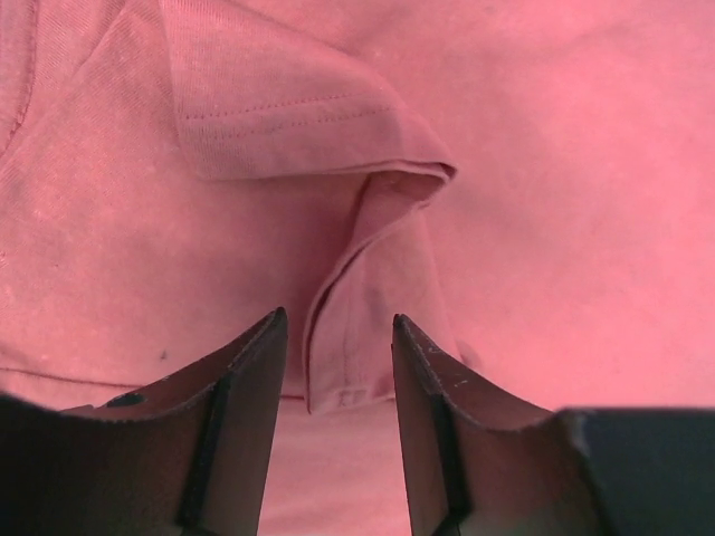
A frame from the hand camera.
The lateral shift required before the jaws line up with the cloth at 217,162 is 4 cm to the left.
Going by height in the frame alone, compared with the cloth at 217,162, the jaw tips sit lower.
